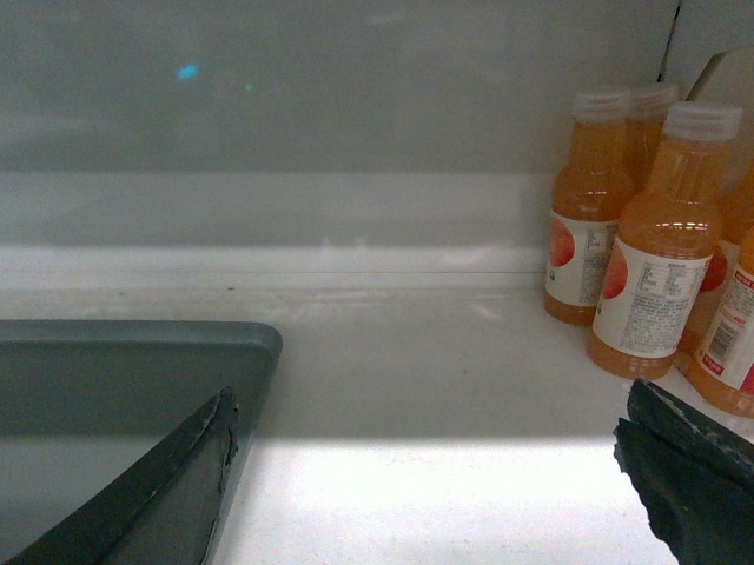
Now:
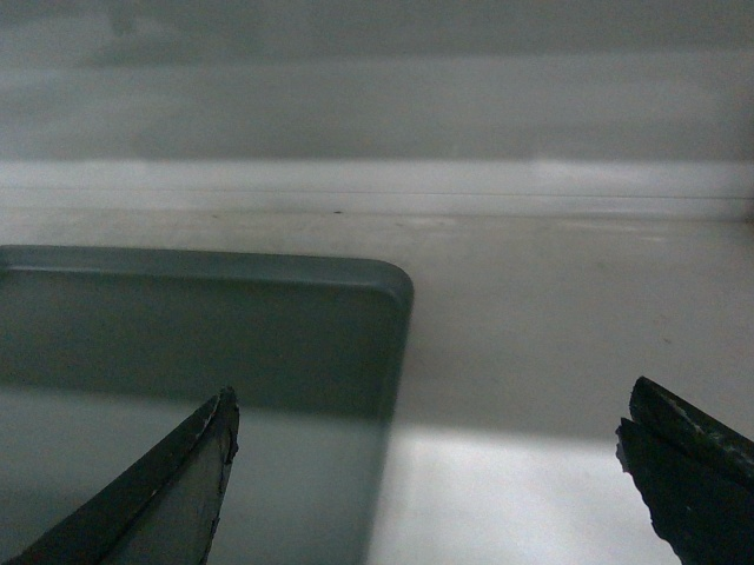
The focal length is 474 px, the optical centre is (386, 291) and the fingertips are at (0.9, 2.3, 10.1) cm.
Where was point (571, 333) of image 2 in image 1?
[399, 370]
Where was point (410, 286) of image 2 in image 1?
[280, 342]
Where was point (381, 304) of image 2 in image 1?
[257, 355]
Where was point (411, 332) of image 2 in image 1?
[278, 375]
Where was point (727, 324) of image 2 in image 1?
[507, 358]
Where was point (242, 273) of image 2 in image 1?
[143, 337]
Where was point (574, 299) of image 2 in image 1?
[405, 347]
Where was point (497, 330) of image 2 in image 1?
[345, 371]
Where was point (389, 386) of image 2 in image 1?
[256, 412]
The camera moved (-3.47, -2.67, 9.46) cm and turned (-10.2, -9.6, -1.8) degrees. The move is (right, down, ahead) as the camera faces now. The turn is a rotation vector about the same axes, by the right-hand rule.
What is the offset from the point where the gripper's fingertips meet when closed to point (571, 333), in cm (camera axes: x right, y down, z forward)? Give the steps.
Same point in image 1: (399, 370)
Lens distortion: small
Without the rotation = (399, 370) rotated by (10.2, 9.6, 1.8) degrees = (478, 287)
Shift in x = 478 - 571 = -93 px
Pixels from centre = 478 - 386 = 92 px
Depth = (focal length * move right - pixels from centre * move ahead) / shift = (474 * (-3.47) - 92 * 9.46) / (-93) = (-1644.78 - 870.32) / (-93) = -2515.1 / (-93) = 27.0 cm
Right of the camera = (x - centre x) * depth / focal length = (571 - 386) * 27.0 / 474 = 10.5 cm
Down from the camera = (y - centre y) * depth / focal length = (333 - 291) * 27.0 / 474 = 2.4 cm
Offset = (right, down, depth) - fingertips = (10.5, 2.4, 27.0) - (0.9, 2.3, 10.1) = (9.6, 0.1, 16.9) cm
Between the fingers? no
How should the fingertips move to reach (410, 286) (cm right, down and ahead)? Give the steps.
Same point in image 1: (280, 342)
Lens distortion: small
Without the rotation = (280, 342) rotated by (10.2, 9.6, 1.8) degrees = (361, 255)
Shift in x = 361 - 410 = -49 px
Pixels from centre = 361 - 386 = -25 px
Depth = (focal length * move right - pixels from centre * move ahead) / shift = (474 * (-3.47) - (-25) * 9.46) / (-49) = (-1644.78 - (-236.5)) / (-49) = -1408.28 / (-49) = 28.7 cm
Right of the camera = (x - centre x) * depth / focal length = (410 - 386) * 28.7 / 474 = 1.5 cm
Down from the camera = (y - centre y) * depth / focal length = (286 - 291) * 28.7 / 474 = -0.3 cm
Offset = (right, down, depth) - fingertips = (1.5, -0.3, 28.7) - (0.9, 2.3, 10.1) = (0.6, -2.6, 18.6) cm
Between the fingers? no
